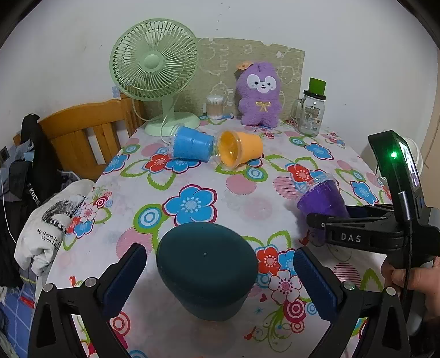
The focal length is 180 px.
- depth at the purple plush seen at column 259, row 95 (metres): 0.473
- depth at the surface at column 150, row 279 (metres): 0.171
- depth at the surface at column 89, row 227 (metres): 0.221
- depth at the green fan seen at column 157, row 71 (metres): 0.323
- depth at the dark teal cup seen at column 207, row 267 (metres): 0.087
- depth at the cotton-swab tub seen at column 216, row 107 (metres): 0.545
